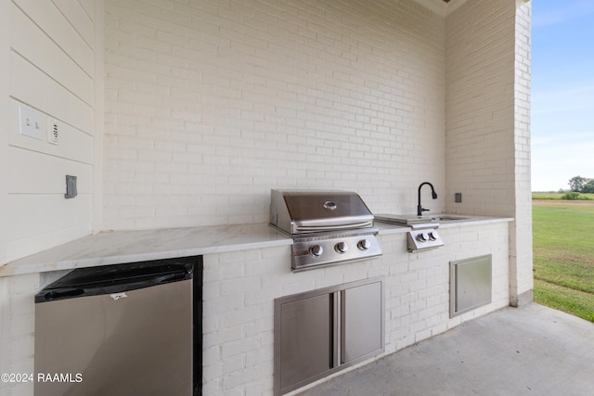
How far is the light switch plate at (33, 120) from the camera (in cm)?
110.1
